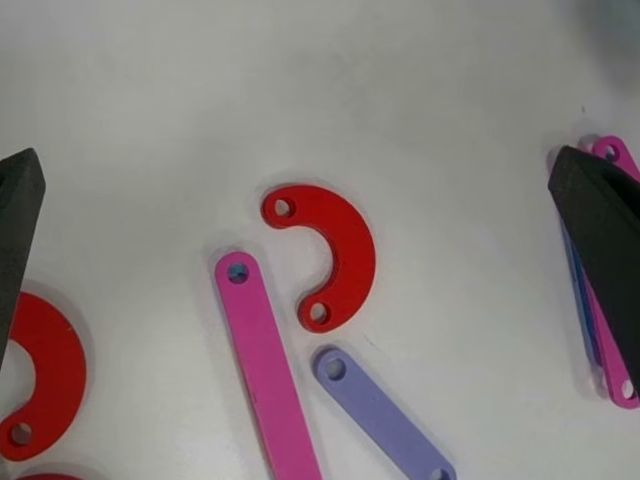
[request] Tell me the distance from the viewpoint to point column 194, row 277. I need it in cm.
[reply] 29.0 centimetres.
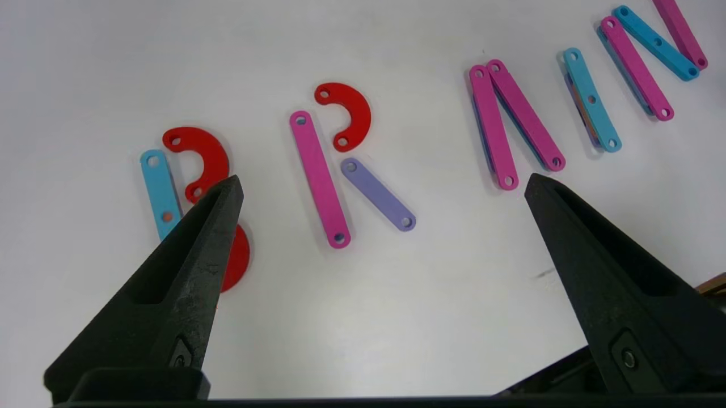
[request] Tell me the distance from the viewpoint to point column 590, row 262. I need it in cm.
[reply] 9.0 centimetres.
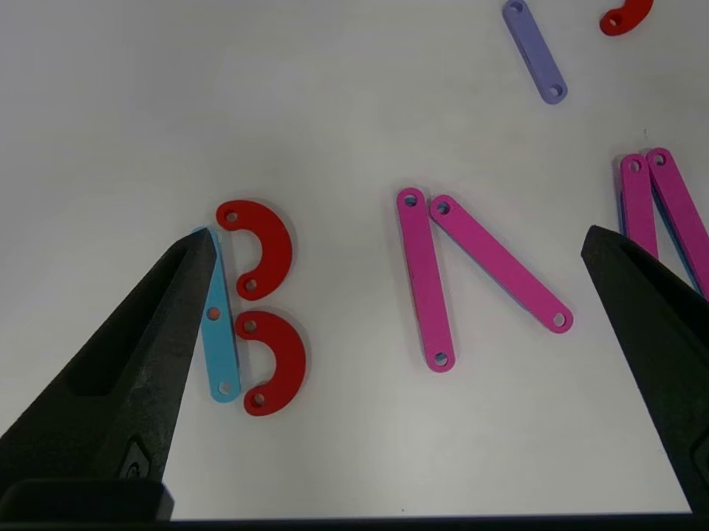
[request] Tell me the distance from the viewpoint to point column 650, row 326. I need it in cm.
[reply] 9.2 centimetres.
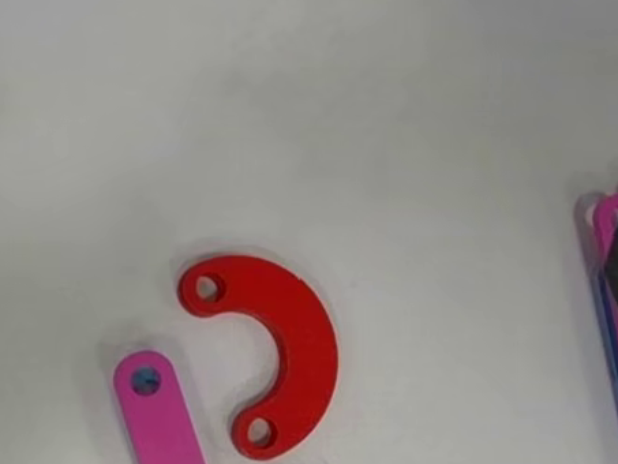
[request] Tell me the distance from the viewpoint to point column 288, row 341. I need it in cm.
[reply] 29.3 centimetres.
